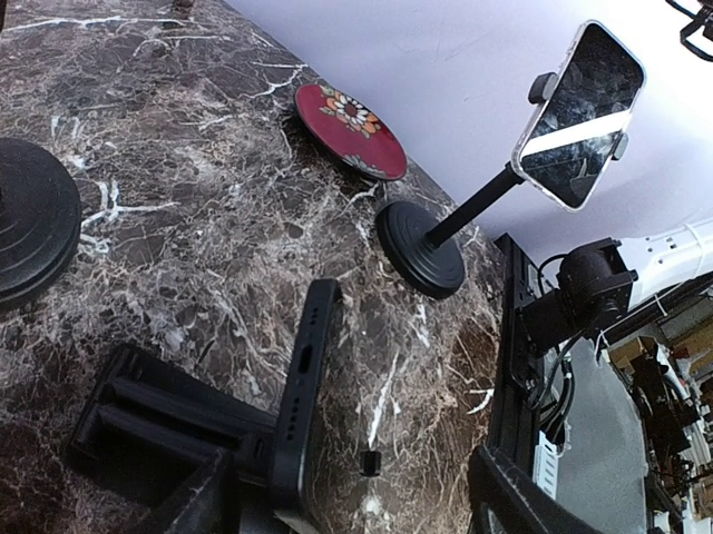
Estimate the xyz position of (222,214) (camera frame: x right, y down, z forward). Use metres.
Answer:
(-0.088, -0.038, 0.258)

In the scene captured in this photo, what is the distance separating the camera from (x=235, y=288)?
233mm

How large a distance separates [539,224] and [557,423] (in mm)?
330

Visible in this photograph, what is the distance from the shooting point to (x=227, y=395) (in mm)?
187

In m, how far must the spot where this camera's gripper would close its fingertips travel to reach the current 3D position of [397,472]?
0.160

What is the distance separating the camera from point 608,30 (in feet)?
0.696

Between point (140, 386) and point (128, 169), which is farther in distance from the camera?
point (128, 169)

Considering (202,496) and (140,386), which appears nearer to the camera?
(202,496)

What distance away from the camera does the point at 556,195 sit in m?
0.258

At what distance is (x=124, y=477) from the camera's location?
129 mm

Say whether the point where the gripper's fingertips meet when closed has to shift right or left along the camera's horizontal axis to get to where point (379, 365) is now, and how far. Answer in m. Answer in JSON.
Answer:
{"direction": "right", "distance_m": 0.021}

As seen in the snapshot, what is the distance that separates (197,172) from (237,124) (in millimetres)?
87

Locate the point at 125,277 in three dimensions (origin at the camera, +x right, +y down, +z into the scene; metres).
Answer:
(-0.124, 0.005, 0.189)

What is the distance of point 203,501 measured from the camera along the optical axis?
6.6 cm

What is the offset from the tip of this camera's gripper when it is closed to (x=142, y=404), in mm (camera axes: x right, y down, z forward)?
(-87, 2, 43)

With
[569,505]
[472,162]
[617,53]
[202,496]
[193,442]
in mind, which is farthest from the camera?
[472,162]

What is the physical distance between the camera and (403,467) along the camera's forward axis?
0.759 ft

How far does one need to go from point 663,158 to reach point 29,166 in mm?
729

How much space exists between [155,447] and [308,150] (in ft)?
1.014

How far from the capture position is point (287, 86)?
16.76 inches

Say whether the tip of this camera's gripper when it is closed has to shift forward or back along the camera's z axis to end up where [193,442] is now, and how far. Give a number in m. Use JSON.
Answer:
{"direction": "forward", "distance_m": 0.038}

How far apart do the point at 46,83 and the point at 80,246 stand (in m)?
0.159

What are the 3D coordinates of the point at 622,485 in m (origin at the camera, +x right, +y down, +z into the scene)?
(0.426, 0.337, 0.419)

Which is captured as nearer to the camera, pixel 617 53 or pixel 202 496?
pixel 202 496

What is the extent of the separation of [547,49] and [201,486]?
23.47 inches

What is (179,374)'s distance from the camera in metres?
0.175

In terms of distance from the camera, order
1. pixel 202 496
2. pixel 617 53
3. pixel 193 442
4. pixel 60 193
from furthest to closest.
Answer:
pixel 617 53 → pixel 60 193 → pixel 193 442 → pixel 202 496
